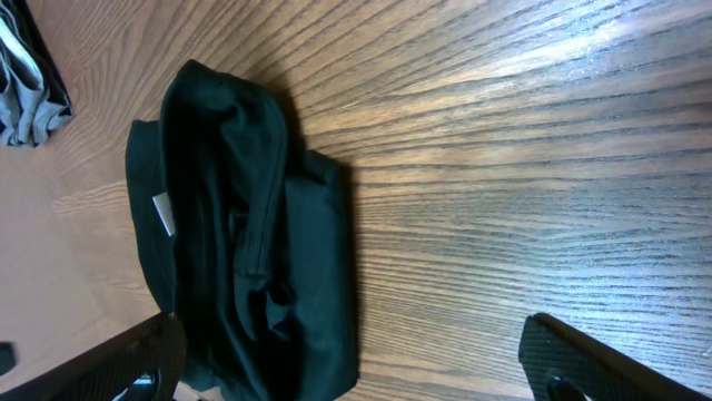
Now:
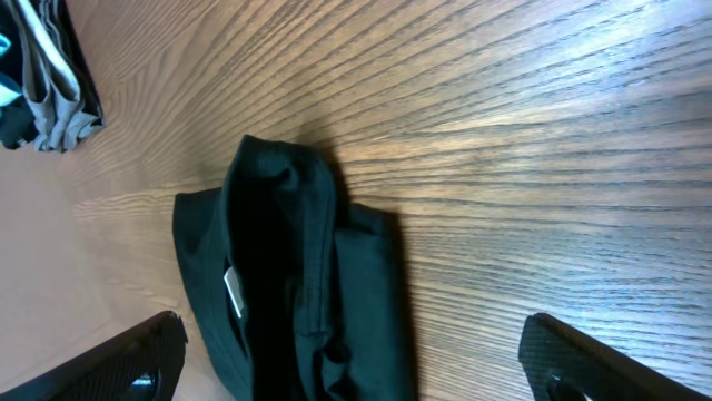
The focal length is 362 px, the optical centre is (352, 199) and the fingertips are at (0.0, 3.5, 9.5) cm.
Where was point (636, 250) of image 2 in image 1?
[612, 202]
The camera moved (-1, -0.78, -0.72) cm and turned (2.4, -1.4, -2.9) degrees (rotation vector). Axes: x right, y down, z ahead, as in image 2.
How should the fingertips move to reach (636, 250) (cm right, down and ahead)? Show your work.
In image 1: (612, 202)
Lens distortion: small
Corrected for the turn = (612, 202) rotated by (-2.4, 1.4, 2.9) degrees = (625, 231)
Shift in y = 231 - 250 = -19 px
Pixels from centre = 231 - 199 = 32 px
Depth = (focal length * move down - pixels from centre * move ahead) / shift = (362 * (-0.78) - 32 * (-0.72)) / (-19) = (-282.36 - (-23.04)) / (-19) = -259.32 / (-19) = 13.6 cm
Right of the camera = (x - centre x) * depth / focal length = (636 - 352) * 13.6 / 362 = 10.7 cm
Down from the camera = (y - centre y) * depth / focal length = (250 - 199) * 13.6 / 362 = 1.9 cm
From the fingertips = (right, down, depth) - fingertips = (10.7, 1.9, 13.6) - (0.0, 3.5, 9.5) = (10.7, -1.6, 4.1) cm
Would the fingertips close on that exact spot? no
